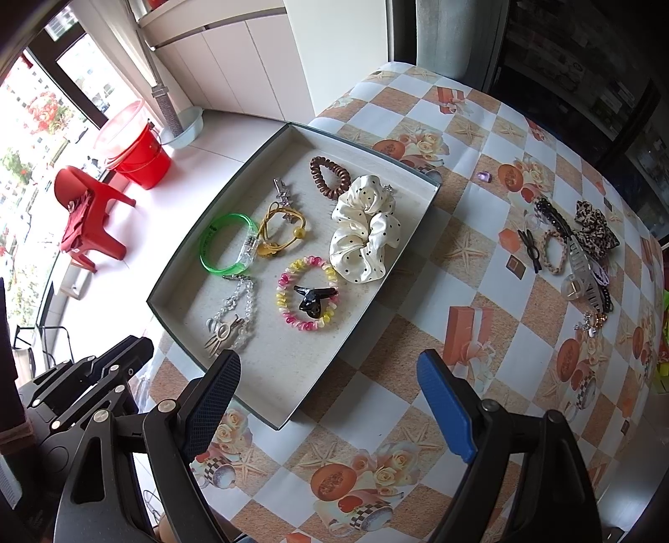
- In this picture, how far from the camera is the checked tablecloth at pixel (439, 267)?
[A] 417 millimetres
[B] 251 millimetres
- B
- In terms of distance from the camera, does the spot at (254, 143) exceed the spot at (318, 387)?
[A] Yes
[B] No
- A
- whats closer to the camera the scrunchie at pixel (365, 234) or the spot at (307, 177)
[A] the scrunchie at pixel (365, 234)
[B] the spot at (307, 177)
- A
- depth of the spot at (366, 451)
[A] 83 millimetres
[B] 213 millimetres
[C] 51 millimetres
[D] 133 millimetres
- B
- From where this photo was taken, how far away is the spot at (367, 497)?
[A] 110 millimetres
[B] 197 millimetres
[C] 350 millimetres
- B
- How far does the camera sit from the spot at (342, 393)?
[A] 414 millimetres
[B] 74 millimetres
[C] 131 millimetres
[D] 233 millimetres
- D
